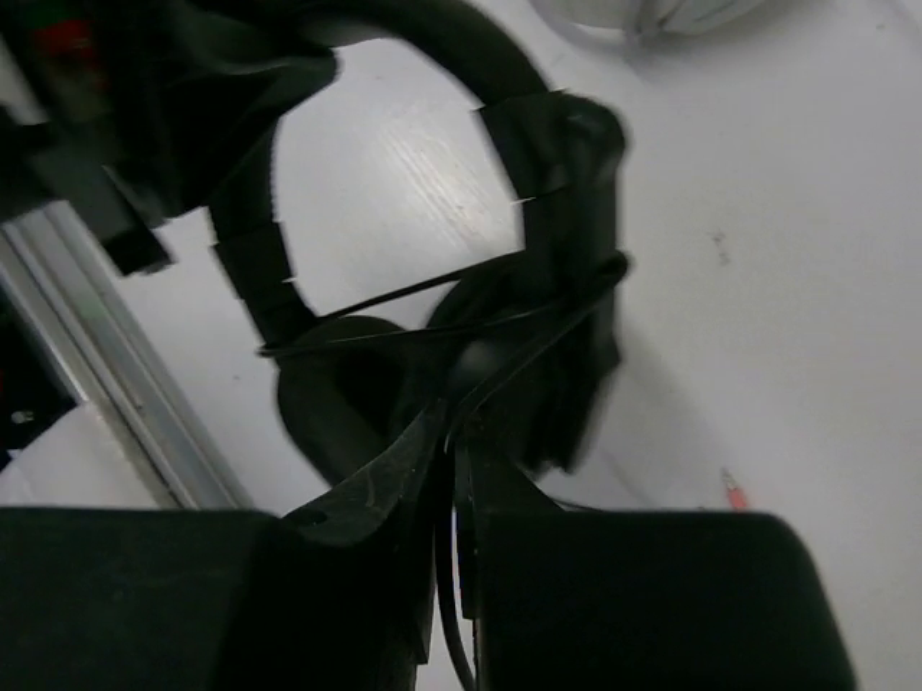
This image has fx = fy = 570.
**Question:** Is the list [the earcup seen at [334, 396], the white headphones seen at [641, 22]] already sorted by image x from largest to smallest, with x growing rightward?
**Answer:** no

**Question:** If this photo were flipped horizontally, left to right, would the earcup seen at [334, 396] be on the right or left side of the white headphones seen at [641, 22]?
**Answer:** right

